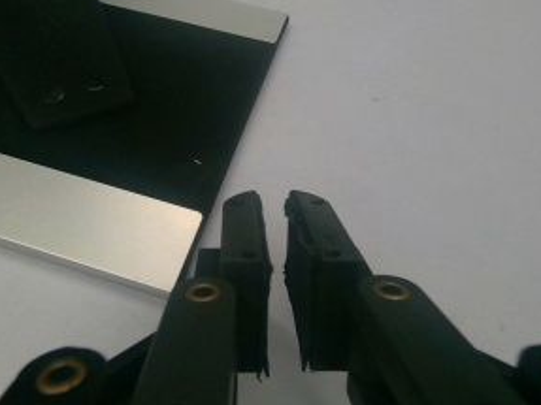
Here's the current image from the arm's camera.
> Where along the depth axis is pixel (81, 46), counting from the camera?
6.9 inches
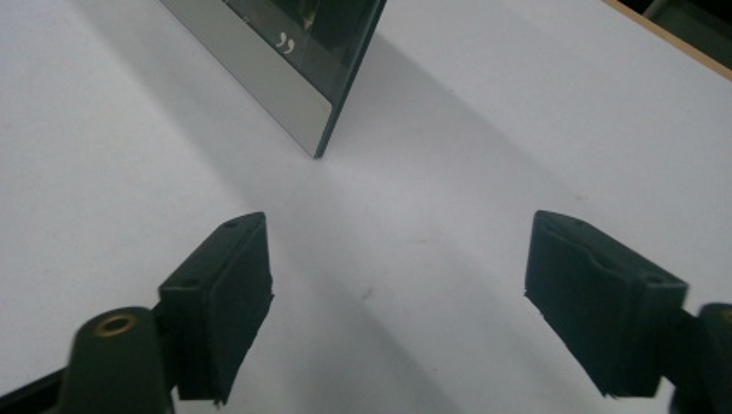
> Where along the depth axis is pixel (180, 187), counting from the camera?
5.8 inches
